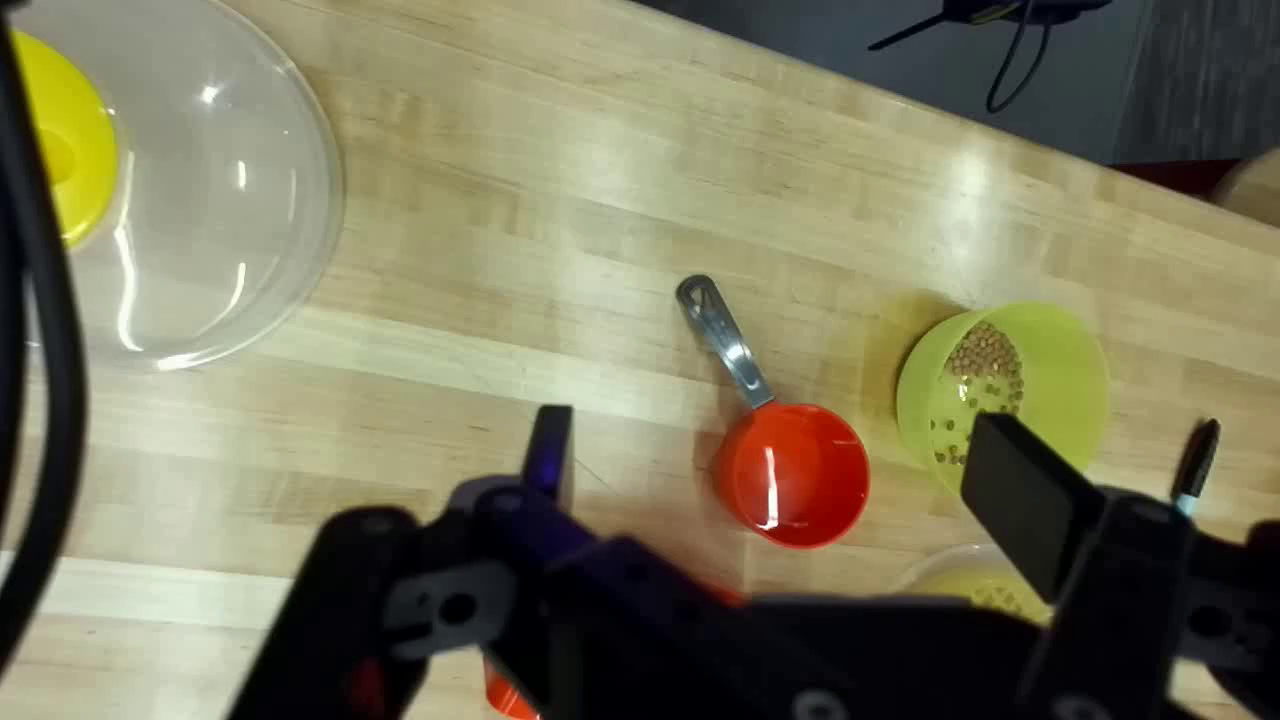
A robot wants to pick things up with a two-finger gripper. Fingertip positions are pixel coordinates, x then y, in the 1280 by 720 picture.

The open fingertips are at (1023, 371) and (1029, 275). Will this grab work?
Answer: Yes

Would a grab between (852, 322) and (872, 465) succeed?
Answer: No

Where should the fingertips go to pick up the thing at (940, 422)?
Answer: [[1013, 285], [1028, 424]]

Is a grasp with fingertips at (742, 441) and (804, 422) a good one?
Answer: No

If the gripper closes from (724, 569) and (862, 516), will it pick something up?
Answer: No

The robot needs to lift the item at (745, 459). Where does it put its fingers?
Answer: [[699, 455], [844, 410]]

